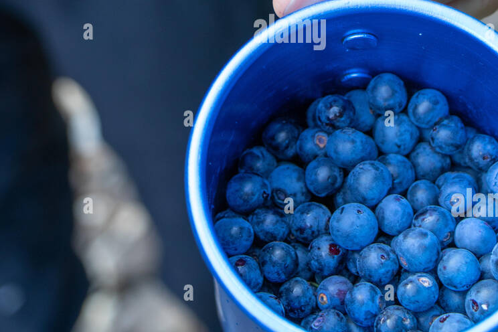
* **distance from camera to the blueberry @ (350, 147):** 257 millimeters
* **lens-to-pile of blueberry @ (377, 218) distance:** 255 millimeters
* **straight-line distance the blueberry @ (350, 147) to the pile of blueberry @ (377, 218):** 18 millimeters
* **est. distance the surface at (81, 15) to the surface at (460, 215):** 183 millimeters
* **closer one (the surface at (81, 15), the surface at (379, 118)):** the surface at (379, 118)
* **the surface at (460, 215) depth (from camera):** 253 millimeters
